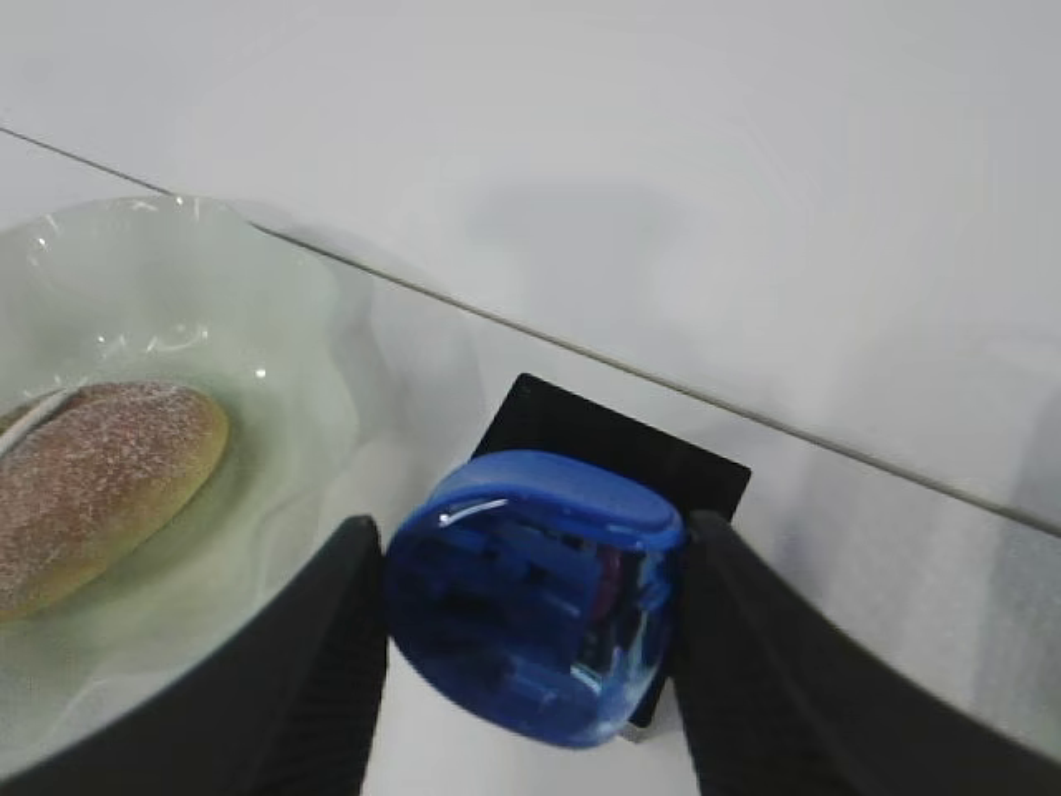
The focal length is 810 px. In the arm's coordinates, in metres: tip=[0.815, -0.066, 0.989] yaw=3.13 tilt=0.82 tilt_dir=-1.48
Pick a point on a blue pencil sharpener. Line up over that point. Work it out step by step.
Blue pencil sharpener: at (528, 584)
Spot straight below the gripper: (526, 537)
Error right in the image: about 0.001 m
Error up in the image: about -0.008 m
Image right, in the arm's axes = (cos(yaw), sin(yaw)) = (cos(3.13), sin(3.13)) = (-1.000, 0.012)
Image up, in the arm's axes = (-sin(yaw), cos(yaw)) = (-0.012, -1.000)
Move = error right * image right + error up * image up = 0.001 * (-1.000, 0.012) + (-0.008) * (-0.012, -1.000) = (-0.001, 0.008) m
Goal = tip + move = (0.815, -0.066) + (-0.001, 0.008) = (0.814, -0.058) m
Length of the move = sqrt((-0.001)^2 + 0.008^2) = 0.008 m
Lined up to begin with (within 0.02 m)? 0.008 < 0.02, so yes
